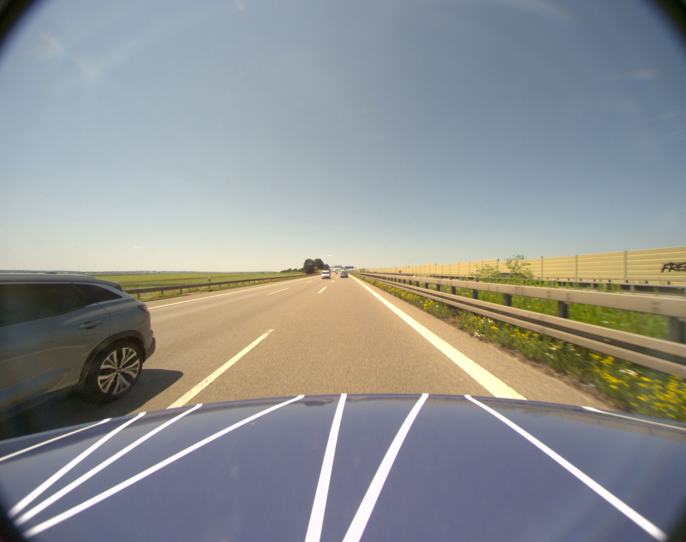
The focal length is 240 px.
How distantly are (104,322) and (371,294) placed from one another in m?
13.8

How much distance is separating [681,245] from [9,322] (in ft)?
118

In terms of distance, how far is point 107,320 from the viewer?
3.06m

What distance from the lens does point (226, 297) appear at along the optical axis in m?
17.1

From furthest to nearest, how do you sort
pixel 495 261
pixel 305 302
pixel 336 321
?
pixel 495 261 → pixel 305 302 → pixel 336 321

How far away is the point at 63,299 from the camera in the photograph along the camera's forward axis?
275 cm

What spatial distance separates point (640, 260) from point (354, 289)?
27.4m

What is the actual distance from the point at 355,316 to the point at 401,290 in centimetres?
618

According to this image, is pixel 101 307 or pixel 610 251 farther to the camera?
pixel 610 251

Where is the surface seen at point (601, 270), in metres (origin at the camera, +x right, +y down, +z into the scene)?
(28.12, -0.39, 26.35)

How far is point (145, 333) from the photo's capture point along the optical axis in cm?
353

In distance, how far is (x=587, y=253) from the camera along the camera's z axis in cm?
2785

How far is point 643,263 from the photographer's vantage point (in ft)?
74.0

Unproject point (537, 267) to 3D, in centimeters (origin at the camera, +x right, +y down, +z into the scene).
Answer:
(2818, -95, 3519)

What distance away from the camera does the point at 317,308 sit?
11.0 metres

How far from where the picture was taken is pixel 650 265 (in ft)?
72.5

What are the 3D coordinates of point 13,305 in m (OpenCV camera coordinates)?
(-3.12, 0.30, 2.28)

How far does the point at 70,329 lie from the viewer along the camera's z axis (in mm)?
2667

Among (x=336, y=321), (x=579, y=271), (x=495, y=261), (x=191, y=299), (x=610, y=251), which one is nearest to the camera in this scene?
(x=336, y=321)

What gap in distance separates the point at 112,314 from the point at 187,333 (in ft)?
14.2

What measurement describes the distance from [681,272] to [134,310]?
35.3m

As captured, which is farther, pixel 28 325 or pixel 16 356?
pixel 28 325

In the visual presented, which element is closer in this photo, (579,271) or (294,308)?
(294,308)
